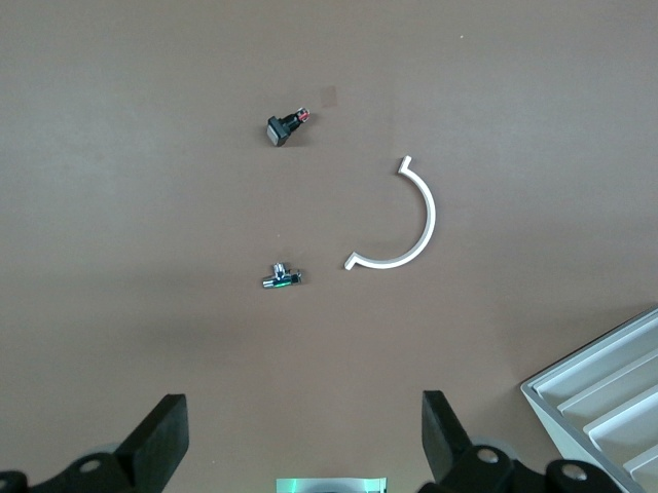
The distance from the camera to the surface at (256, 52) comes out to 0.59 m.
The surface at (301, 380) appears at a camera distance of 0.66 m.
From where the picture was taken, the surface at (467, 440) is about 0.12 m away.
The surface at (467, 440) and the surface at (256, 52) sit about 0.60 m from each other.
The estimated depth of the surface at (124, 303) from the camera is 0.64 m.
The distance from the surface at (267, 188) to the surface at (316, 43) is 0.23 m.
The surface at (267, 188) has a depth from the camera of 0.62 m.
